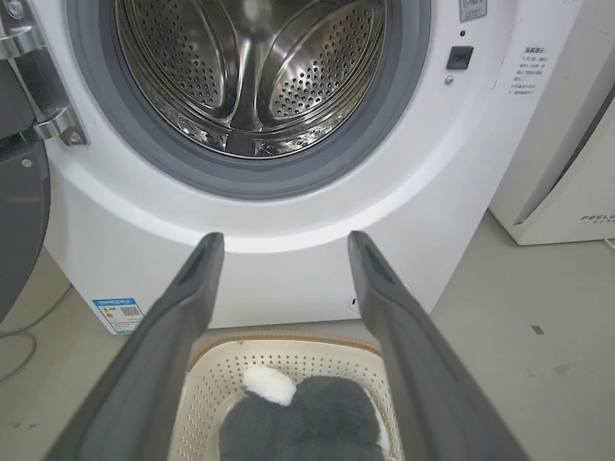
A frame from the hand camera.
Guess how far point [243, 360] is from the lens. Give it in centimetres. Use a full sentence.
=> The range from the camera to point [243, 360] is 47 cm.
What depth does the camera see point [545, 52] at? Give it in centimetres. Use a full sentence.
=> The z-distance from the camera to point [545, 52] is 30 cm.
From where this photo was taken, how far away is point [10, 248]? Give it in centimetres. Use a full sentence.
=> By my estimate, point [10, 248] is 29 cm from the camera.
Where along the depth axis is point [548, 266], counting from the camera? Give it in centimetres. Use a full sentence.
=> The camera is separated from point [548, 266] by 76 cm.
what's the real distance point [548, 266] to point [481, 69]
Give it in centimetres. Tell me briefly.
=> Straight-line distance, point [548, 266] to point [481, 69]: 64 cm.
What distance is point [25, 171] from the camera at? Give it in centimetres. Use a full sentence.
=> Measured from the camera, point [25, 171] is 28 cm away.
